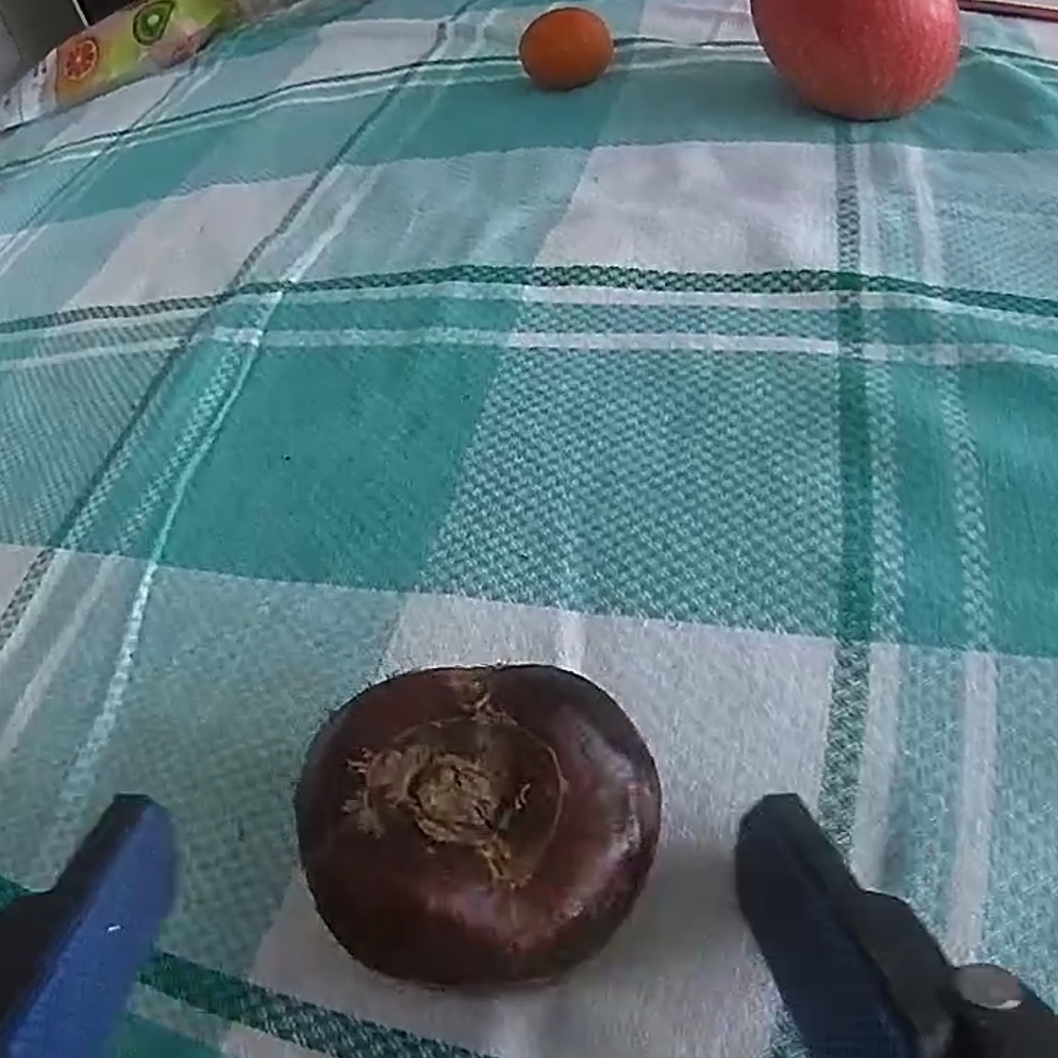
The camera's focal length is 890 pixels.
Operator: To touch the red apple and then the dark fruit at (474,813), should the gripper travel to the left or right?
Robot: left
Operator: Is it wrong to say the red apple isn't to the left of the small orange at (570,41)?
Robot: no
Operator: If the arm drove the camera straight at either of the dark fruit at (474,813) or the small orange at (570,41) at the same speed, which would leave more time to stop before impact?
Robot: the small orange
